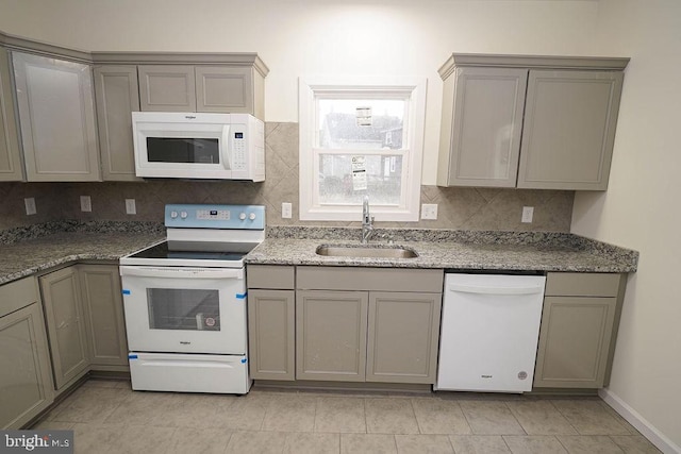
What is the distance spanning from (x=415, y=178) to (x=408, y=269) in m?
0.83

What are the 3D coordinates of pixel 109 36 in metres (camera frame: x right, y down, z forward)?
(-1.70, -1.40, 2.46)

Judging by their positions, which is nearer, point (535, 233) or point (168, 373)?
point (168, 373)

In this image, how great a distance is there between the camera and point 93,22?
2.45 meters

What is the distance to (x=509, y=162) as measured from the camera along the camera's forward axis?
7.13 feet

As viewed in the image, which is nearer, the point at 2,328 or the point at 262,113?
the point at 2,328

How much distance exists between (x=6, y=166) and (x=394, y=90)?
8.21ft

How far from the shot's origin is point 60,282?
196 centimetres

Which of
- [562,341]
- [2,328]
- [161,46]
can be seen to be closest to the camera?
[2,328]

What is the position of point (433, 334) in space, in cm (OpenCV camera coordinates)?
(58, 67, 209)

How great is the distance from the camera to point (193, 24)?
2.44m

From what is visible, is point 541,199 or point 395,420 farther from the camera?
point 541,199

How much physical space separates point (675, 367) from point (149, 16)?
154 inches

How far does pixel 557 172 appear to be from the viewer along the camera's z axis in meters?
2.17

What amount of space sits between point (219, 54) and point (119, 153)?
0.96 meters

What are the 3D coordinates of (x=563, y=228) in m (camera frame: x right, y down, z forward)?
(1.70, 0.01, 2.56)

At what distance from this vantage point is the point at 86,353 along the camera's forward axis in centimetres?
219

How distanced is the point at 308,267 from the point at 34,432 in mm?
1622

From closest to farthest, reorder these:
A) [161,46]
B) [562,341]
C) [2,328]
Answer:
[2,328]
[562,341]
[161,46]

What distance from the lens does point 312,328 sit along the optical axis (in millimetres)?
2107

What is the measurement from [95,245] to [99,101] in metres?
0.96

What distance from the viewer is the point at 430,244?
252 cm

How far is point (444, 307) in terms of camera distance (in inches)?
80.9
